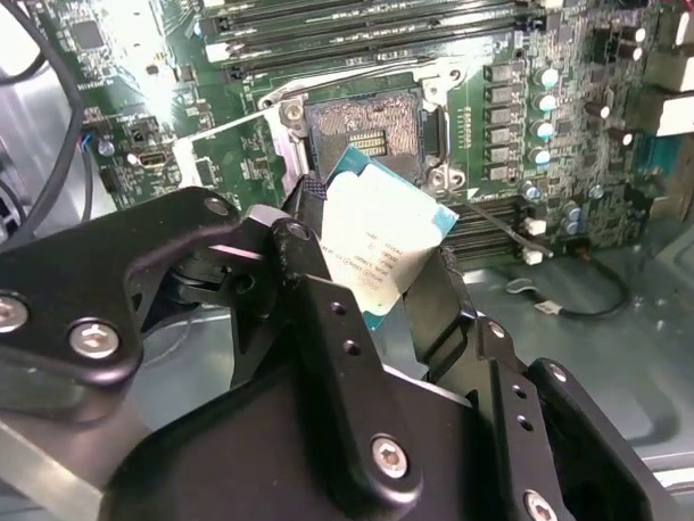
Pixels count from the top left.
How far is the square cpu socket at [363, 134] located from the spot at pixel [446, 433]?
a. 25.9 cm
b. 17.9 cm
b
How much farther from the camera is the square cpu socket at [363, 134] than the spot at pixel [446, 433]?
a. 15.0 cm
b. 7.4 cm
a
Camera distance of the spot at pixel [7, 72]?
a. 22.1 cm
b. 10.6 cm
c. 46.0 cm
a
